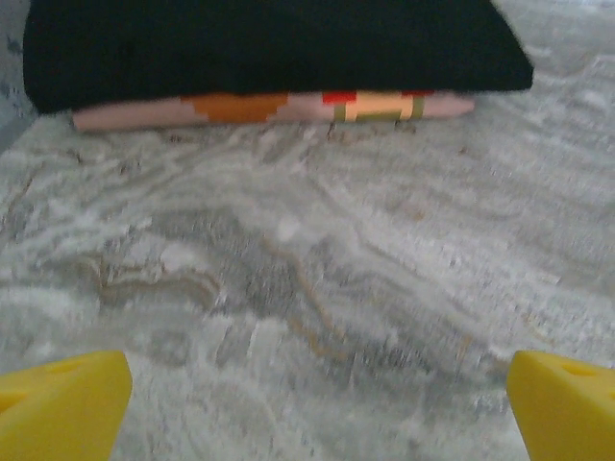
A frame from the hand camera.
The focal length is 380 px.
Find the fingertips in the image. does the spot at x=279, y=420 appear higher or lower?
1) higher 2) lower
2)
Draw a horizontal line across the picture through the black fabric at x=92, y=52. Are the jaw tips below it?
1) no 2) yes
2)
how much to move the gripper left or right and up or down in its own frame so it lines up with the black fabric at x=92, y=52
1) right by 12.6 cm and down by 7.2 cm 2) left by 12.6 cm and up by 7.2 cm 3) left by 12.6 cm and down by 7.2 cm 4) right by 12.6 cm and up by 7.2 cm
2)
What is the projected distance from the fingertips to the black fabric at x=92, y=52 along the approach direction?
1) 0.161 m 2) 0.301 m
1)
